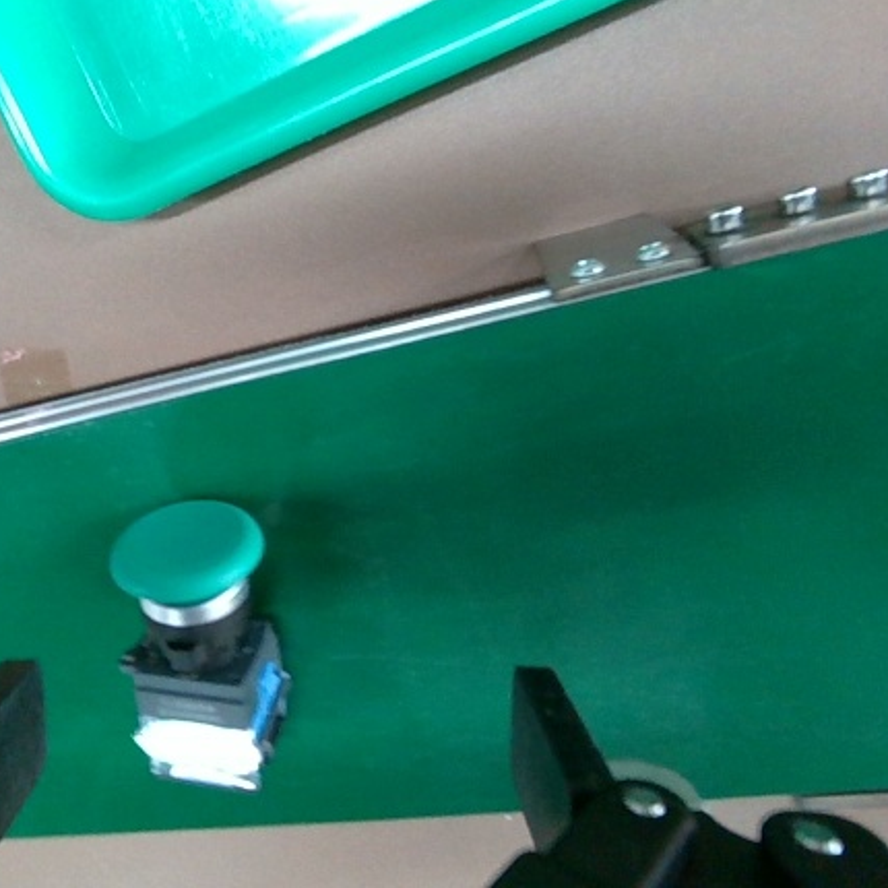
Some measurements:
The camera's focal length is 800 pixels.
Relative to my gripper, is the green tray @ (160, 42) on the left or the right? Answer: Left.
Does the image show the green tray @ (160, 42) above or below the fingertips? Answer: Above.
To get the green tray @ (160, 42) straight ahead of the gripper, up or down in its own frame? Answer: Up.
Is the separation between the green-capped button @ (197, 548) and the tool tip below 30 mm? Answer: Nope.
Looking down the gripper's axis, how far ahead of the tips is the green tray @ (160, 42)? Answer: 4.0 in.
